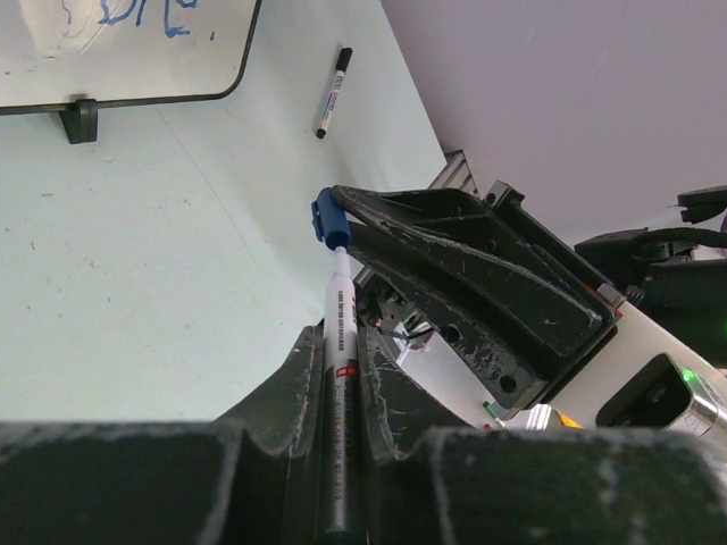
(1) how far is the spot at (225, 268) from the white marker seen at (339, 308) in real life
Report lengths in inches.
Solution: 13.1 inches.
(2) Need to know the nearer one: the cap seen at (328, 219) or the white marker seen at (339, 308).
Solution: The white marker.
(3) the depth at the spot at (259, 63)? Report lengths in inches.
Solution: 20.0 inches.
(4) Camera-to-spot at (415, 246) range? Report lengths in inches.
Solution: 8.6 inches.
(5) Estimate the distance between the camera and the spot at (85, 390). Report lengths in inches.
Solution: 13.6 inches.
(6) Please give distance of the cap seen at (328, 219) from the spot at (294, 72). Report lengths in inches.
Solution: 15.9 inches.
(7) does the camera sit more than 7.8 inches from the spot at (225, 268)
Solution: Yes.
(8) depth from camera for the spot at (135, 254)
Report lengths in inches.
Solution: 15.1 inches.
